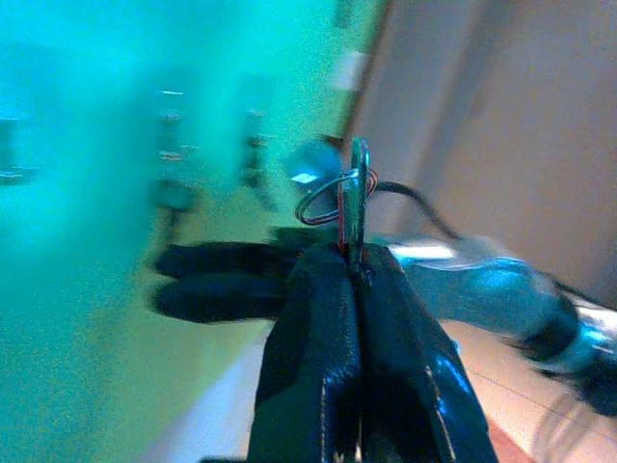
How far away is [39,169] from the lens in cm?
15.9

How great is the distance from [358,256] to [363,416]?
3.1 cm

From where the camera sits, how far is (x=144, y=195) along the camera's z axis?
20.9cm

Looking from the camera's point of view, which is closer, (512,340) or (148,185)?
(148,185)

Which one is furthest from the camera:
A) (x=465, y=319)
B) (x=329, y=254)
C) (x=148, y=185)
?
(x=465, y=319)

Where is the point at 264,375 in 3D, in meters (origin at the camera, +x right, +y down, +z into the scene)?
(-0.008, 0.024, 0.064)

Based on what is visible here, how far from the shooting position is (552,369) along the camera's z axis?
0.974ft

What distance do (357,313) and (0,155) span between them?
149 mm

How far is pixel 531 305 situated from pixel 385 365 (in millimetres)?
255

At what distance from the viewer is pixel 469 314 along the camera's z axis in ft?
0.857

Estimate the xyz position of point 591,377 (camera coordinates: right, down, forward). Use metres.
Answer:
(0.209, 0.110, 0.292)

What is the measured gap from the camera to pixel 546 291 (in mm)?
269

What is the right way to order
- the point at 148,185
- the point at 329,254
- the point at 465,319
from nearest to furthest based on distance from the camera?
the point at 329,254 < the point at 148,185 < the point at 465,319

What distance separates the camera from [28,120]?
0.148 metres

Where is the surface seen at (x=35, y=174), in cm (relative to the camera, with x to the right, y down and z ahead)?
(-11.2, -2.3, 15.8)

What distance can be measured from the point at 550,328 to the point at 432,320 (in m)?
0.266

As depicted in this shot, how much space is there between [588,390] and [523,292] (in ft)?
0.376

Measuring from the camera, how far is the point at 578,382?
0.297 metres

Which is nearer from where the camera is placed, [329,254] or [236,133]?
[329,254]

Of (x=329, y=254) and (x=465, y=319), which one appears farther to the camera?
(x=465, y=319)

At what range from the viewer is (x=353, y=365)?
6.1 cm

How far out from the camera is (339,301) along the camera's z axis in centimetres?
7.0

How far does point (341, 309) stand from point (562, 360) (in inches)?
11.66
